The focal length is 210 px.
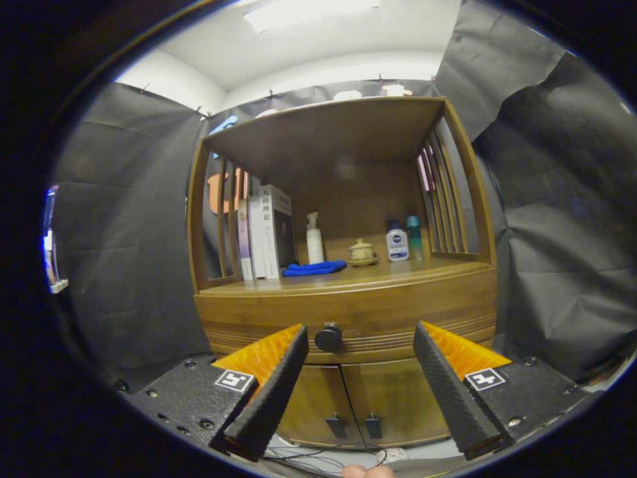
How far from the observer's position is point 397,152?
54.2 cm

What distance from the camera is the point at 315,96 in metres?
1.220

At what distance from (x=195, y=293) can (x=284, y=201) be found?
0.393 metres

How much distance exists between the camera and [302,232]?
2.237 ft

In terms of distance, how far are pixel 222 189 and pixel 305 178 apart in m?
0.295

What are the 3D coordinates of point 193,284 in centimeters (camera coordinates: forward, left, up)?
(35.6, 25.2, -9.7)

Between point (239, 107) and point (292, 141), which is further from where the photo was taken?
point (239, 107)

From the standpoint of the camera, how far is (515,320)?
572 millimetres

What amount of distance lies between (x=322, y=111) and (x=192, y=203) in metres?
0.329

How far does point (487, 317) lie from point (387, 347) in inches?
6.40

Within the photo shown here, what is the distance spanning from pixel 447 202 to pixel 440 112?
0.235 meters

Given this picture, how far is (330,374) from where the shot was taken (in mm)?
267

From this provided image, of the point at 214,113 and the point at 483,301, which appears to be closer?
the point at 483,301

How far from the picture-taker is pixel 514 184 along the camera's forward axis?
600 mm

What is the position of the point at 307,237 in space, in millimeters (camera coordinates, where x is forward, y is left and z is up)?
(637, 33, 6)

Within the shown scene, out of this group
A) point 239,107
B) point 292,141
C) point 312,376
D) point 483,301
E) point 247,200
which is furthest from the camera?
point 239,107

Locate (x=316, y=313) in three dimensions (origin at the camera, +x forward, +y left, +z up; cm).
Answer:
(28.8, 0.6, -12.1)

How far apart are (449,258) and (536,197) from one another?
1.949ft

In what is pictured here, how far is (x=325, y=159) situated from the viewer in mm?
596

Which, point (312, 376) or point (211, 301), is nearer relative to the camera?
point (312, 376)

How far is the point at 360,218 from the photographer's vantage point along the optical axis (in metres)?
0.643

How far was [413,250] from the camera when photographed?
571mm

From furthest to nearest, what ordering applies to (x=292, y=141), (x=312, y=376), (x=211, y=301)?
(x=292, y=141), (x=211, y=301), (x=312, y=376)
